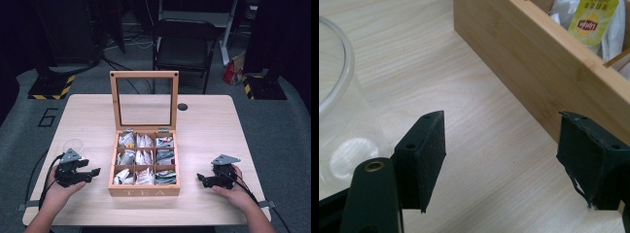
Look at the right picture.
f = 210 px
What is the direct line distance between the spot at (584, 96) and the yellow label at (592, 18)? About 55 mm.
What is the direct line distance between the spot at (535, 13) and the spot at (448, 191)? About 133 mm.
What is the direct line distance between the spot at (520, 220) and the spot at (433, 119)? About 97 mm.
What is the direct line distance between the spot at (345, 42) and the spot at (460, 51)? About 137 mm.
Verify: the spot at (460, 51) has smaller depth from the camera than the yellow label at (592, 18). no
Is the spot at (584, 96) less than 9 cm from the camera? no
